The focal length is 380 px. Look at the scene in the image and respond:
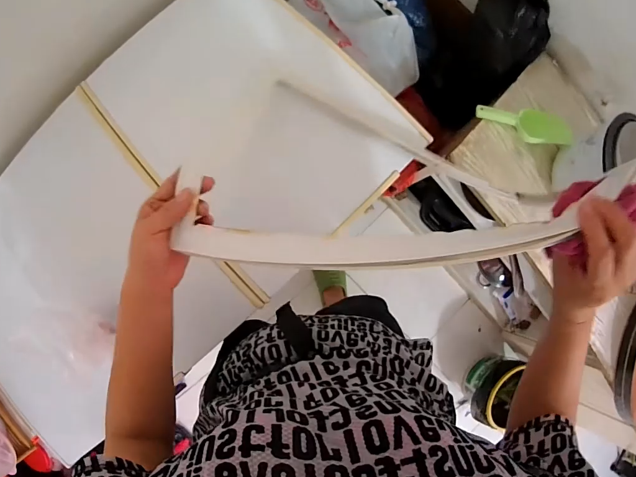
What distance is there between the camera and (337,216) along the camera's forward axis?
0.607 m

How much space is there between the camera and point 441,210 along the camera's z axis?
117.6 centimetres

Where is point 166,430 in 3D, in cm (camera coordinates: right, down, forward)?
(-15.1, 20.6, 34.1)

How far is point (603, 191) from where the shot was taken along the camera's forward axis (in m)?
0.256

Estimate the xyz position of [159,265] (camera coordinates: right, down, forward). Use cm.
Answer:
(-16.2, 3.1, 37.0)

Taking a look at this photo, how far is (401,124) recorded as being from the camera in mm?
590

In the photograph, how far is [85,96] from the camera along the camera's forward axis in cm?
56.2

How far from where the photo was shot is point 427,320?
1.336 m

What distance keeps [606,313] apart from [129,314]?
102.5cm

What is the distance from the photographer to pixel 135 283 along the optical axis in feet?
1.188

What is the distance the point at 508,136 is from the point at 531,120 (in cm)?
6.5

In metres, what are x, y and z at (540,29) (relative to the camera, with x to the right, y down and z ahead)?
(0.517, -0.447, 0.661)

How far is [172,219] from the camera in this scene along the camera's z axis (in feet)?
1.205

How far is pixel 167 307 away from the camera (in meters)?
0.382
